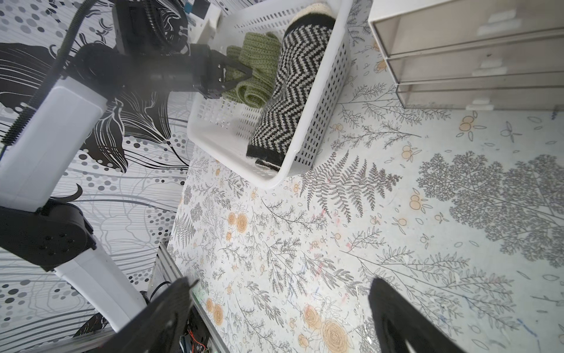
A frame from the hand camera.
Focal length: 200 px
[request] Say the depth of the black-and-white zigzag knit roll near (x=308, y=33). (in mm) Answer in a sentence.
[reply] The camera is separated from the black-and-white zigzag knit roll near (x=308, y=33) by 262 millimetres.
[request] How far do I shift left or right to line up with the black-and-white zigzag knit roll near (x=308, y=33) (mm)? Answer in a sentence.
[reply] Lining my fingers up with the black-and-white zigzag knit roll near (x=308, y=33) takes a sideways move of 36 millimetres right.
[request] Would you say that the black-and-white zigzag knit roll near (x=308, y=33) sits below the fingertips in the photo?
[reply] No.
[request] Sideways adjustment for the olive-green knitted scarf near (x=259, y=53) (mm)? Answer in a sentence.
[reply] The lateral offset of the olive-green knitted scarf near (x=259, y=53) from the gripper fingertips is 39 millimetres left.
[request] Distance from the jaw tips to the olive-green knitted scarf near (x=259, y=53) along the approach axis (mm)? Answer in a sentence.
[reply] Only counting the approach direction, the olive-green knitted scarf near (x=259, y=53) is forward of the fingertip plane by 340 millimetres.
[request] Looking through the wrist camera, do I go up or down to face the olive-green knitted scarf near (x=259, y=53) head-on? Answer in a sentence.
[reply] To point right at the olive-green knitted scarf near (x=259, y=53), the image-frame shift for the gripper is up.
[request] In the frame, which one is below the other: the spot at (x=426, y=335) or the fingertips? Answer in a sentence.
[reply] In the frame, the spot at (x=426, y=335) is below the fingertips.
